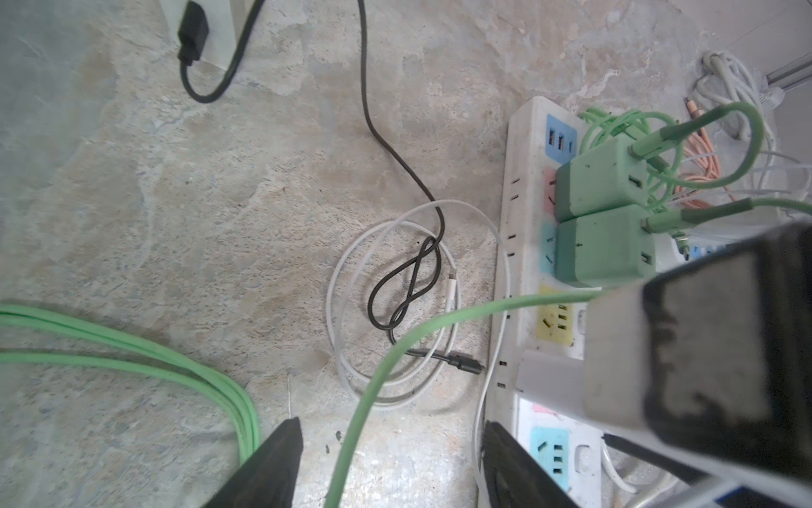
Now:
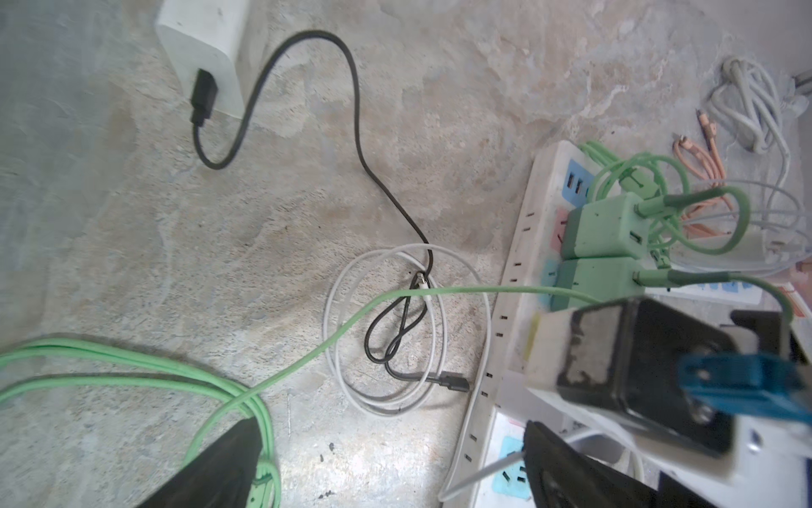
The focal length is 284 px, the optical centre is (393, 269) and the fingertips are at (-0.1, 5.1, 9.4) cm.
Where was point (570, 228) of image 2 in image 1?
[560, 187]
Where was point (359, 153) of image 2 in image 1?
[365, 112]
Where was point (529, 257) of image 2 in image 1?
[523, 226]
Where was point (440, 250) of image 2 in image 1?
[448, 220]
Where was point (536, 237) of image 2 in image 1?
[527, 203]
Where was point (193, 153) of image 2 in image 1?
[180, 104]
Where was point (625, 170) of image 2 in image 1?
[617, 126]
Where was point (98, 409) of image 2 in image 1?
[57, 390]
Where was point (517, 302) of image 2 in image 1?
[519, 277]
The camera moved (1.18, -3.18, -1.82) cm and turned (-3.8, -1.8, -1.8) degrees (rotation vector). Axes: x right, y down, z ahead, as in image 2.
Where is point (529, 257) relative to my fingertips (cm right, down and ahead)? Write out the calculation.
Same point in image 1: (523, 226)
Lens distortion: small
Corrected for the turn = (523, 226) rotated by (3.8, 1.8, 1.8) degrees = (537, 210)
Parallax in y = 210 - 257 = -47 px
Pixels from centre = 210 - 269 = -59 px
Depth = (focal length * move down - pixels from centre * move ahead) / parallax = (284 * (-3.18) - (-59) * (-1.82)) / (-47) = (-903.12 - 107.38) / (-47) = -1010.5 / (-47) = 21.5 cm
Right of the camera = (x - centre x) * depth / focal length = (529 - 393) * 21.5 / 284 = 10.3 cm
Down from the camera = (y - centre y) * depth / focal length = (257 - 269) * 21.5 / 284 = -0.9 cm
From the fingertips = (right, down, depth) - fingertips = (10.3, -0.9, 21.5) - (-0.1, 5.1, 9.4) = (10.4, -6.0, 12.1) cm
Would the fingertips close on that exact spot? no
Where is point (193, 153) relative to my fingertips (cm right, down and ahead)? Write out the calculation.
Same point in image 1: (180, 104)
Lens distortion: small
Corrected for the turn = (180, 104) rotated by (3.8, 1.8, 1.8) degrees = (191, 75)
Parallax in y = 75 - 153 = -78 px
Pixels from centre = 75 - 269 = -194 px
Depth = (focal length * move down - pixels from centre * move ahead) / parallax = (284 * (-3.18) - (-194) * (-1.82)) / (-78) = (-903.12 - 353.08) / (-78) = -1256.2 / (-78) = 16.1 cm
Right of the camera: about -11.3 cm
Down from the camera: about -6.3 cm
From the fingertips = (right, down, depth) - fingertips = (-11.3, -6.3, 16.1) - (-0.1, 5.1, 9.4) = (-11.2, -11.4, 6.7) cm
Would the fingertips close on that exact spot? no
